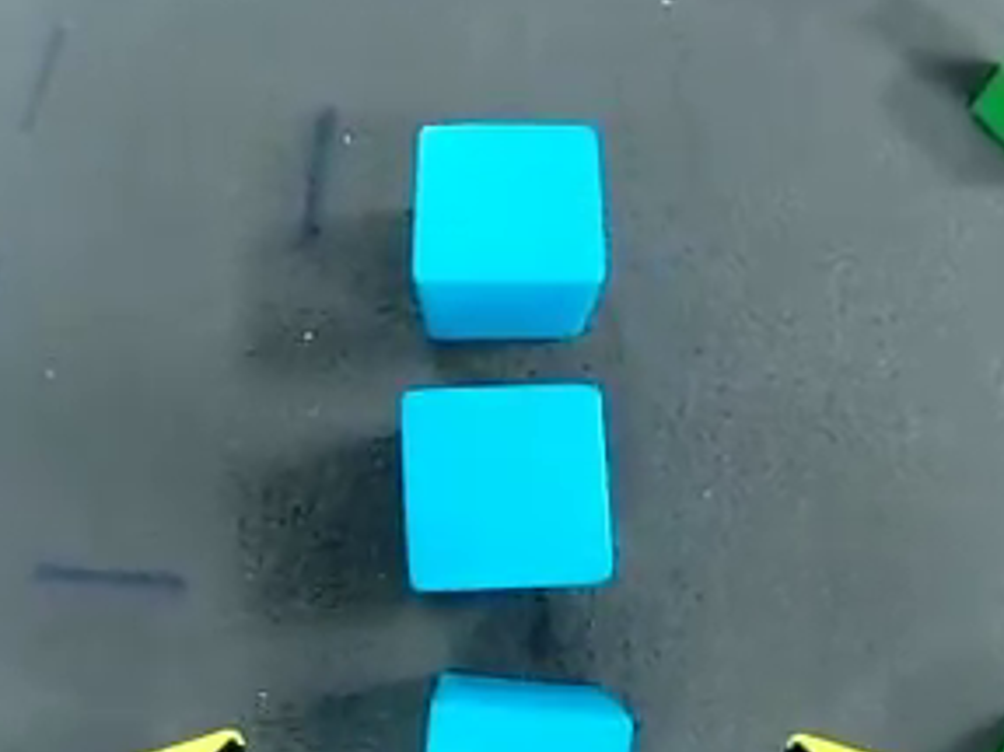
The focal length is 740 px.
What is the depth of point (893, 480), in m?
0.140
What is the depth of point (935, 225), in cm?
14.8
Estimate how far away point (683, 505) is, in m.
0.137
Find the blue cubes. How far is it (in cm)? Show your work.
Location: (512, 487)
Edge pixels: (402, 492), (608, 481)
Span in the image = √((608 - 402)² + (492 - 481)²) = 206 px
True span ≈ 3.0 cm
Depth = focal length × true span / span in the image = 740 × 3.0 / 206 = 10.8 cm
